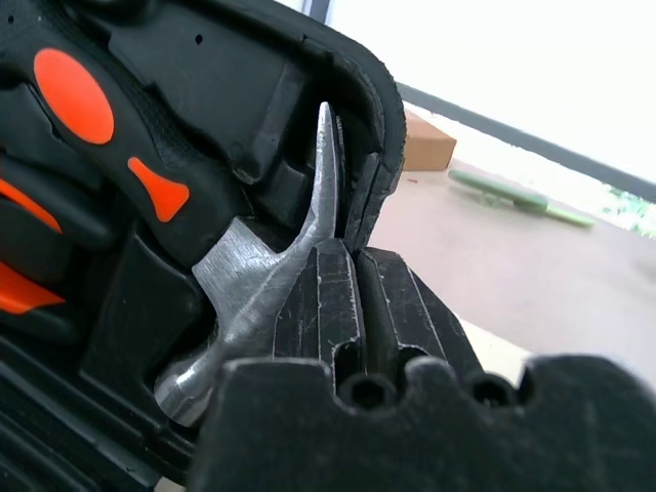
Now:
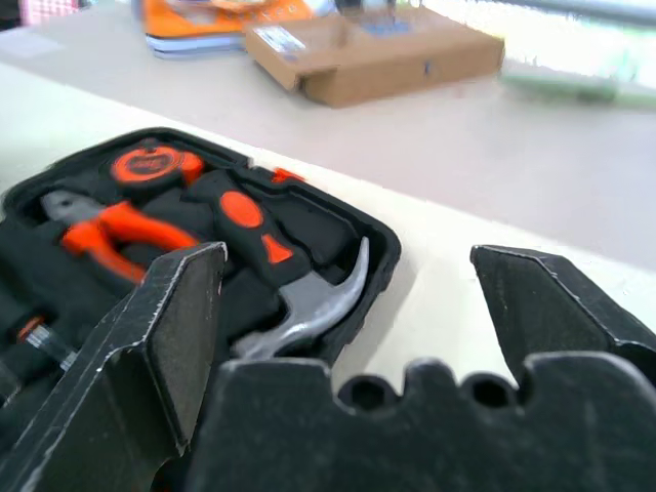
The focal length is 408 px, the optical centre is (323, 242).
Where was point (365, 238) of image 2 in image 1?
moved
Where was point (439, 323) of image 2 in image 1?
hidden
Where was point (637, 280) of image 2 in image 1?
hidden
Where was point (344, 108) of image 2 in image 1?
hidden
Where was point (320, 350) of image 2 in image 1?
hidden
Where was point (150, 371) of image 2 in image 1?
on the gripper
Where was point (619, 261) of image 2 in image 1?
hidden
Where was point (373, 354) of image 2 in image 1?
hidden
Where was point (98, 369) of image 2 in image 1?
on the gripper
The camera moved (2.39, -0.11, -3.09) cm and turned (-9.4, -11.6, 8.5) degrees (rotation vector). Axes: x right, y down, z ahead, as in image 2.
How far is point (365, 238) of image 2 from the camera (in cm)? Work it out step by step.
In image 1: it moved, so can't triangulate
Estimated depth ≈ 24.0 cm
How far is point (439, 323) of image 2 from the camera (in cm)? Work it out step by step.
In image 1: hidden, so can't triangulate
Estimated depth ≈ 21.5 cm
